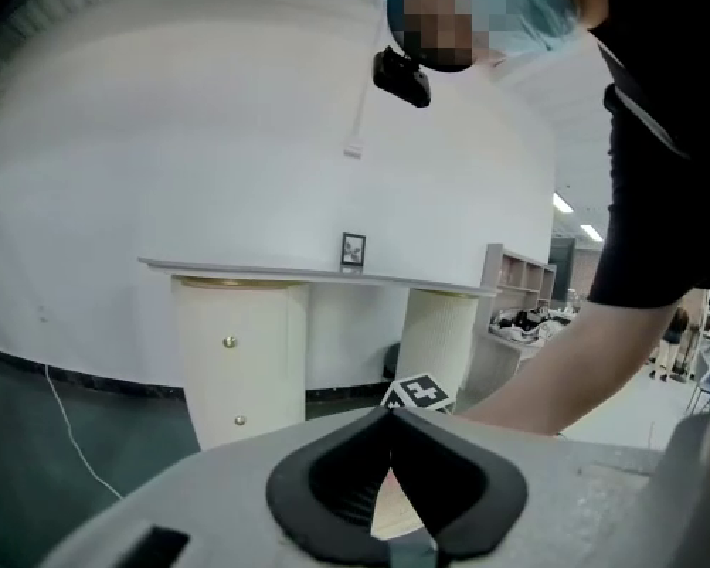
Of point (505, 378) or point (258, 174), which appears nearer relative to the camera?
point (258, 174)

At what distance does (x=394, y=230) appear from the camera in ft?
3.631

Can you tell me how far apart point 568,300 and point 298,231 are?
4.305 meters

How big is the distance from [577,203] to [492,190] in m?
3.811

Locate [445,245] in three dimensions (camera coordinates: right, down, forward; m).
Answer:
(0.542, -0.241, 1.212)

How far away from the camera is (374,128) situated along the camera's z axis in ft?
3.316

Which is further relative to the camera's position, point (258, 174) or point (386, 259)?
point (386, 259)

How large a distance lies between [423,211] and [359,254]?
454 mm

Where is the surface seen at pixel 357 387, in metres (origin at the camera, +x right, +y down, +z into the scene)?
(0.005, 0.603, 1.160)

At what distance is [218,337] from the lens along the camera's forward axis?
431 mm

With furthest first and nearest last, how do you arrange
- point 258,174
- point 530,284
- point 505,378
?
point 530,284, point 505,378, point 258,174

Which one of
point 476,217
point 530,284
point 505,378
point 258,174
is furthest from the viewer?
point 530,284

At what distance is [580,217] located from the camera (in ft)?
10.728

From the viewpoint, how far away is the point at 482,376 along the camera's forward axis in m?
1.222

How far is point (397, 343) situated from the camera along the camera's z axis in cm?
119.6

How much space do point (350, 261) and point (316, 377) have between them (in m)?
0.638

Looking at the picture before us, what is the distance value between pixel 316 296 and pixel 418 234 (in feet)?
2.127

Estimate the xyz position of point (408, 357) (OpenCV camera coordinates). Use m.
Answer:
(0.213, 0.297, 0.804)

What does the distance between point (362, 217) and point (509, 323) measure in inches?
45.16

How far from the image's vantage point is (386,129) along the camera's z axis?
102.8 centimetres

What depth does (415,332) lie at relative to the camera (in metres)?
0.774

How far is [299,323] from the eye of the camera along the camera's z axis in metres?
0.603

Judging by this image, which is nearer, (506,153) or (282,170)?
(282,170)
